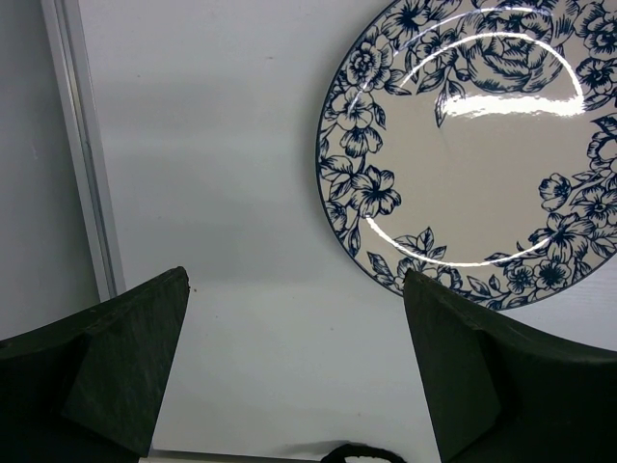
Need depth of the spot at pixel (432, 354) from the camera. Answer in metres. approximately 0.116 m
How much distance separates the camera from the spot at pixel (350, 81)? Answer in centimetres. approximately 23.5 cm
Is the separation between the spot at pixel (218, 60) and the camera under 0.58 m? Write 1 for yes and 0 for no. 1
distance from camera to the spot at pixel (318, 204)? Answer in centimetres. approximately 27.4 cm
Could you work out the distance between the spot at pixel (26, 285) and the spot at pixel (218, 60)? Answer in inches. approximately 10.0 in
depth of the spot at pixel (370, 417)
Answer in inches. approximately 13.0 in
